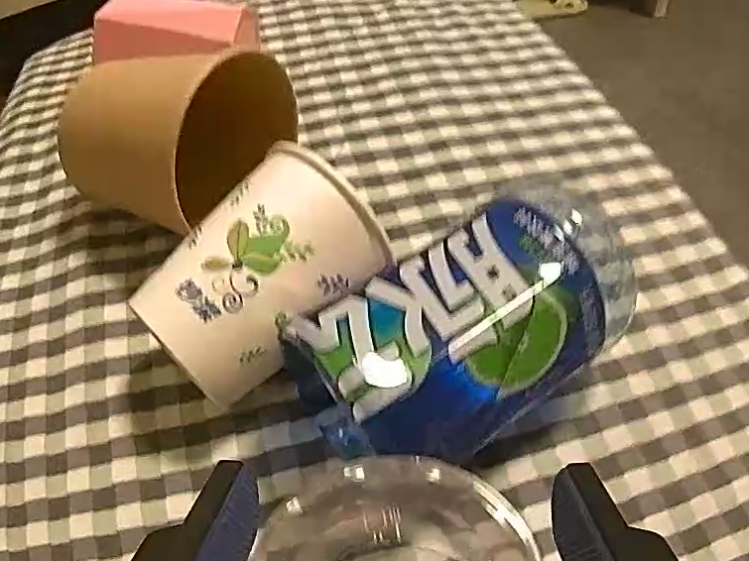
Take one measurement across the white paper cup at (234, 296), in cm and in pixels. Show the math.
Real span ≈ 8.1 cm
Edges: (172, 356), (350, 186)
Apparent span = √((350 - 172)² + (356 - 186)²) = 246 px
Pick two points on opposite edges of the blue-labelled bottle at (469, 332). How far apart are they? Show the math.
Real span ≈ 5.9 cm
Edges: (421, 251), (519, 415)
Apparent span = √((519 - 421)² + (415 - 251)²) = 191 px
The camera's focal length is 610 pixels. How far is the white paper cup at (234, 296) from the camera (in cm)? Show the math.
Depth = focal length · real span / apparent span = 610 · 8.1 / 246 = 20.1 cm
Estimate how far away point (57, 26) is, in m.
1.293
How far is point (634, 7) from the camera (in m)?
1.531
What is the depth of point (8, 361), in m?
0.234
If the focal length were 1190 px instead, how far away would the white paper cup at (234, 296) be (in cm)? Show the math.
Depth = focal length · real span / apparent span = 1190 · 8.1 / 246 = 39.2 cm
